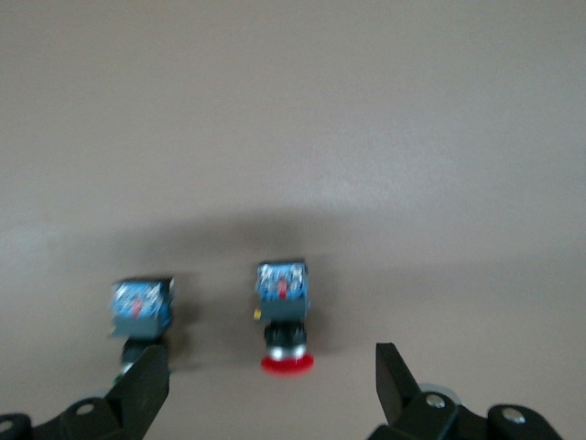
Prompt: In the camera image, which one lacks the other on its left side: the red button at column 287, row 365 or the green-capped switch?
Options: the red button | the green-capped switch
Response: the green-capped switch

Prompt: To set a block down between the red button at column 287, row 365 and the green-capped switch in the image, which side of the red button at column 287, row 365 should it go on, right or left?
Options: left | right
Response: left

